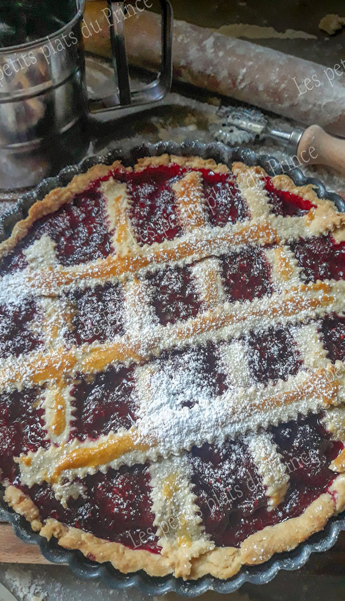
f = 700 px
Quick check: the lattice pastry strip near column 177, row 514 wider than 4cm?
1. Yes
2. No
2. No
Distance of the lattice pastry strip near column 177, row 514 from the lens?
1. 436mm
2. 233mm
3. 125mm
1. 436mm
